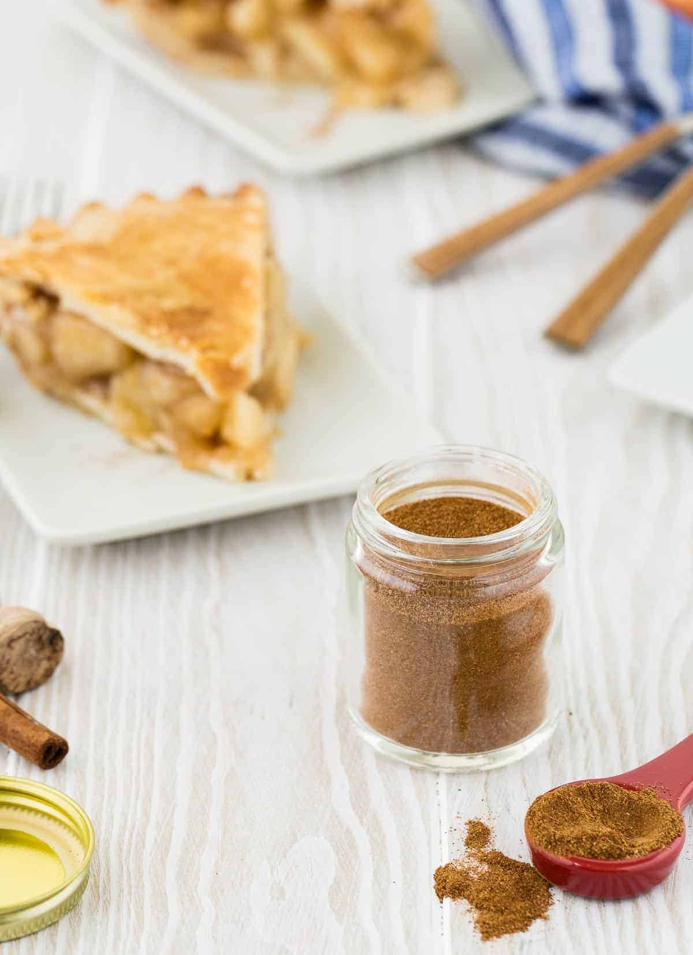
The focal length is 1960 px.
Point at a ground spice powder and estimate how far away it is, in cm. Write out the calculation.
Pixel: (454, 639)
Edge pixels: (449, 497), (458, 752)
Span in pixels = sqrt((458 - 449)**2 + (752 - 497)**2) = 255 px
Real span ~ 6.4 cm
Distance from the camera = focal length * real span / span in pixels = 1960 * 6.4 / 255 = 49.2 cm
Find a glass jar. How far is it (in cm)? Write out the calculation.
Pixel: (455, 614)
Edge pixels: (453, 769), (455, 445)
Span in pixels = sqrt((455 - 453)**2 + (769 - 445)**2) = 324 px
Real span ~ 8.2 cm
Distance from the camera = focal length * real span / span in pixels = 1960 * 8.2 / 324 = 49.6 cm
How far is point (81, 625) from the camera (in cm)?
56.7
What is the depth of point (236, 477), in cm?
61.8
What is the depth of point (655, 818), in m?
0.469
